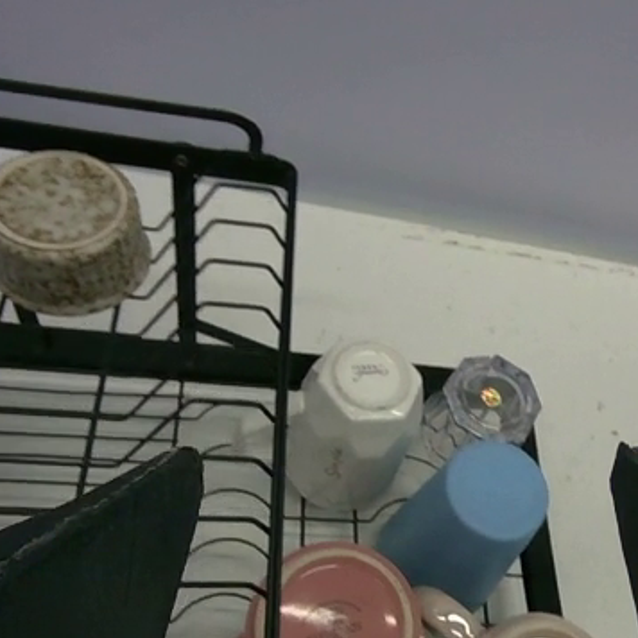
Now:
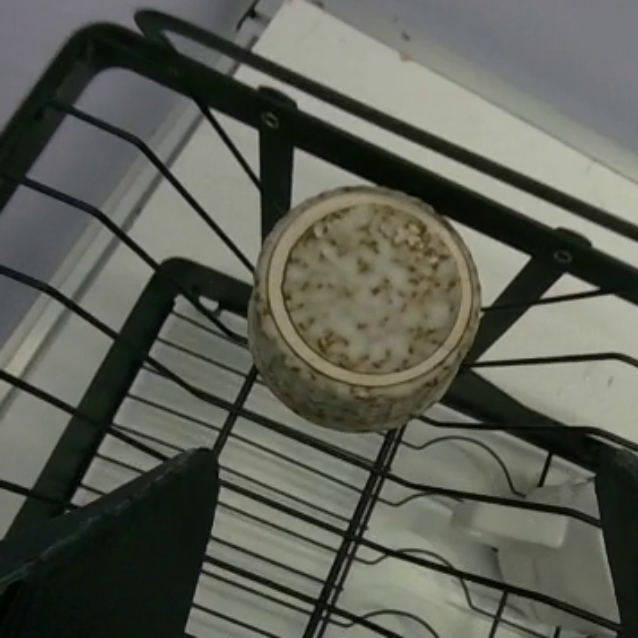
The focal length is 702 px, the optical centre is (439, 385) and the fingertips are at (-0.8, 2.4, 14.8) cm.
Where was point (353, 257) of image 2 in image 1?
[42, 189]
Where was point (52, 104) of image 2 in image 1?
out of view
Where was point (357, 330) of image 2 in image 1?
[56, 225]
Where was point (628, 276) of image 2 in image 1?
[226, 159]
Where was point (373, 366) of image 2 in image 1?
[72, 240]
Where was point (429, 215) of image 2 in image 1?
[86, 157]
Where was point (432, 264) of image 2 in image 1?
[96, 182]
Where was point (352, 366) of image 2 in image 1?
[57, 242]
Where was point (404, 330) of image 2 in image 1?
[88, 219]
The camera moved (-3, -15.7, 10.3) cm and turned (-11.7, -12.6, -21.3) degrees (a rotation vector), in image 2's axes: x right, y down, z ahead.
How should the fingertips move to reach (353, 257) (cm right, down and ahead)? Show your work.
Same point in image 1: (42, 189)
Lens distortion: small
With the camera's turn undone = (42, 189) rotated by (11.7, 12.6, 21.3) degrees = (317, -59)
Shift in y = -59 - 257 = -316 px
Pixels from centre = -59 - 385 = -444 px
Depth = (focal length · move down - pixels from centre · move ahead) / shift = (702 · (-15.7) - (-444) · 10.3) / (-316) = (-11021.4 - (-4573.2)) / (-316) = -6448.2 / (-316) = 20.4 cm
Right of the camera = (x - centre x) · depth / focal length = (353 - 439) · 20.4 / 702 = -2.5 cm
Down from the camera = (y - centre y) · depth / focal length = (257 - 385) · 20.4 / 702 = -3.7 cm
Offset = (right, down, depth) - fingertips = (-2.5, -3.7, 20.4) - (-0.8, 2.4, 14.8) = (-1.7, -6.1, 5.6) cm
Between the fingers? no
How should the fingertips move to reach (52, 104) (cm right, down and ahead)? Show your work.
Same point in image 1: out of view, so can't triangulate
Estimated depth ≈ 18.2 cm
Right of the camera ≈ -10.2 cm
Down from the camera ≈ -7.4 cm
Offset = (right, down, depth) - fingertips = (-10.2, -7.4, 18.2) - (-0.8, 2.4, 14.8) = (-9.4, -9.8, 3.4) cm
Between the fingers? no
